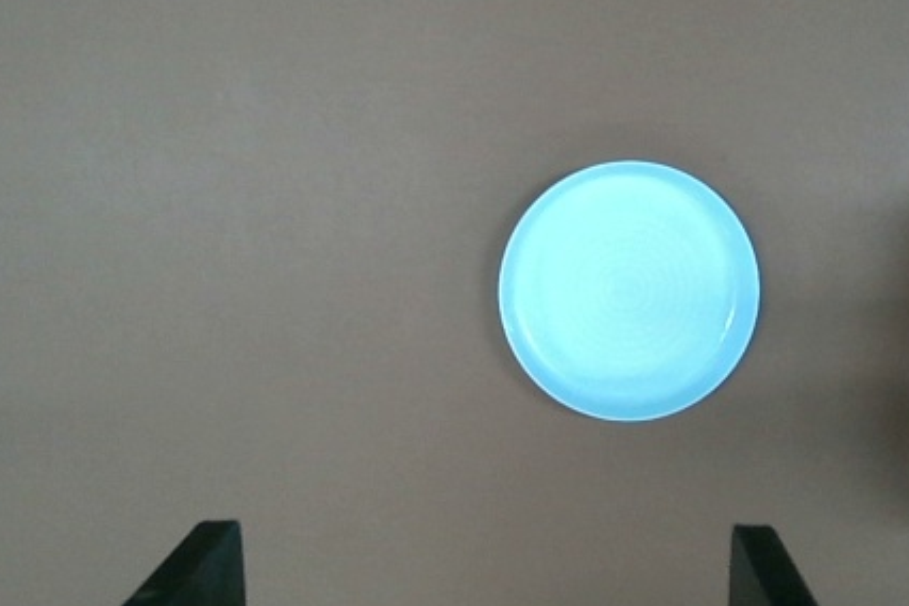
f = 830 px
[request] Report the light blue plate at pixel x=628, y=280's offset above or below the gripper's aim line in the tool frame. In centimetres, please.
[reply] The light blue plate is 0.8 cm up.
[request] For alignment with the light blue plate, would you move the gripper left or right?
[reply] Going by the photo, right.
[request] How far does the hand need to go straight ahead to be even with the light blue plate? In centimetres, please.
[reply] 44.3 cm forward.
